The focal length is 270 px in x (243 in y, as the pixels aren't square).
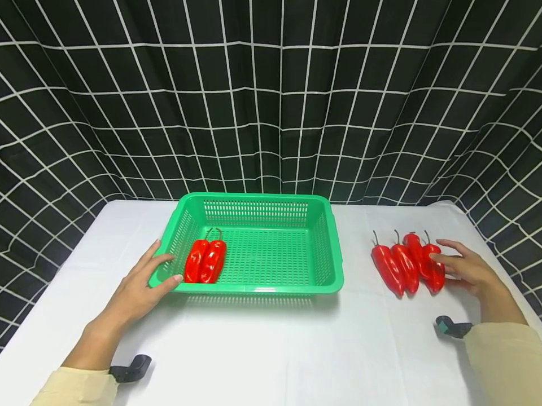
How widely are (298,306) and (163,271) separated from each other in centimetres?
27.2

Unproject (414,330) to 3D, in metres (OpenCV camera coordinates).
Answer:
(0.273, 0.269, 0.502)

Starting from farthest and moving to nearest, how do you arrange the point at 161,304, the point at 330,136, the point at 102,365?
1. the point at 330,136
2. the point at 161,304
3. the point at 102,365

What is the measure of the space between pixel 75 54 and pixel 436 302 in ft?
2.746

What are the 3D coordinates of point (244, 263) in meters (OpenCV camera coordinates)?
(-0.060, 0.151, 0.608)

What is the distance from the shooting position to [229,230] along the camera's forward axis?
2.219ft

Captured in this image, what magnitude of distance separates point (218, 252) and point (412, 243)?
1.460 feet

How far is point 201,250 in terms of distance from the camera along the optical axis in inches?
23.50

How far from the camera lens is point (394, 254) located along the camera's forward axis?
0.589m

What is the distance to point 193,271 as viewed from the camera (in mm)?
562

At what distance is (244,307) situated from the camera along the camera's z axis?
21.52 inches

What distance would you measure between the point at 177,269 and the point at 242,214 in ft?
0.680

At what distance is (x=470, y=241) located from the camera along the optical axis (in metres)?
0.652

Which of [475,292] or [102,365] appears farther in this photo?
[475,292]

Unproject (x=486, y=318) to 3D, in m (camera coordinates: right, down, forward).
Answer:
(0.357, 0.212, 0.433)

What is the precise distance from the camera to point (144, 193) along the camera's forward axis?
76.6 centimetres

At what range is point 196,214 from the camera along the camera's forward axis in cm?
64.8

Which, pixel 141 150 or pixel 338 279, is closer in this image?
pixel 338 279

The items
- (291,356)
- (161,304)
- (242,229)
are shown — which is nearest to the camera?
(291,356)

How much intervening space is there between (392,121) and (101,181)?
2.472ft

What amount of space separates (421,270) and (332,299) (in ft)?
0.669

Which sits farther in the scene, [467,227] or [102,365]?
[467,227]

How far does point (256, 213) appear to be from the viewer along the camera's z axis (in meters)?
0.665
